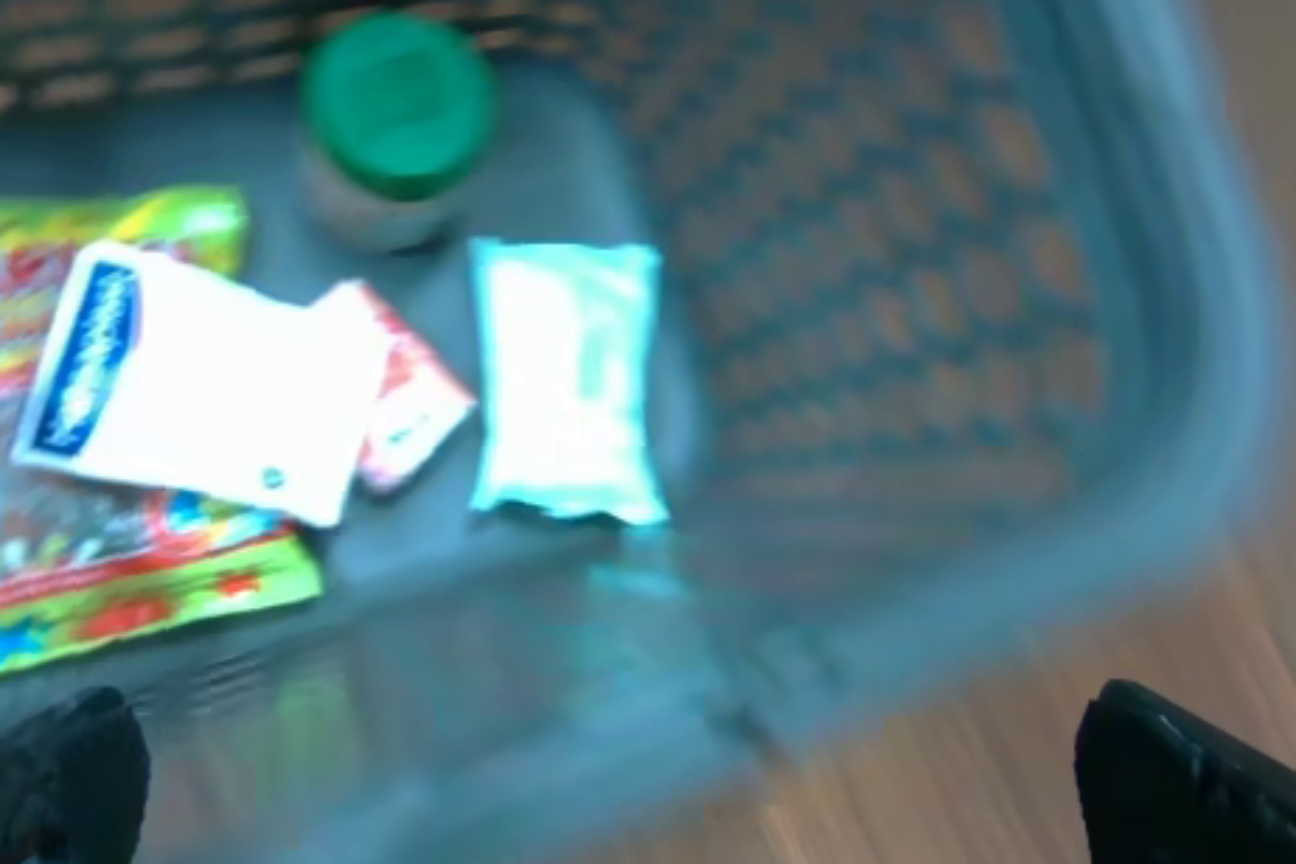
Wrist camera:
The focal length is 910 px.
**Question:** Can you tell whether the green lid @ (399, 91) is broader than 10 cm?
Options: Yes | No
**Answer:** No

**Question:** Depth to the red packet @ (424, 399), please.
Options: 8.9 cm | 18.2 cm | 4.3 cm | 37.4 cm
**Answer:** 37.4 cm

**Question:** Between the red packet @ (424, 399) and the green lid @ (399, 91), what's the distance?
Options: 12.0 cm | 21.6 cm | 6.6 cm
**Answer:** 12.0 cm

